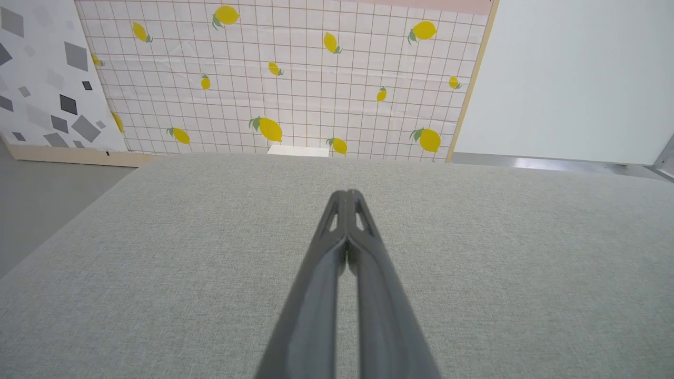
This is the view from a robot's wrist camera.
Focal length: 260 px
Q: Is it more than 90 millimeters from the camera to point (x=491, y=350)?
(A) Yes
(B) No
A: A
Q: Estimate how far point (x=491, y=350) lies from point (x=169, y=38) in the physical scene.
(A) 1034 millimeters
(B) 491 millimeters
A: A
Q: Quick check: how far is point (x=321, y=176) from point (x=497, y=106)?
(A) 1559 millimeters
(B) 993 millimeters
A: B
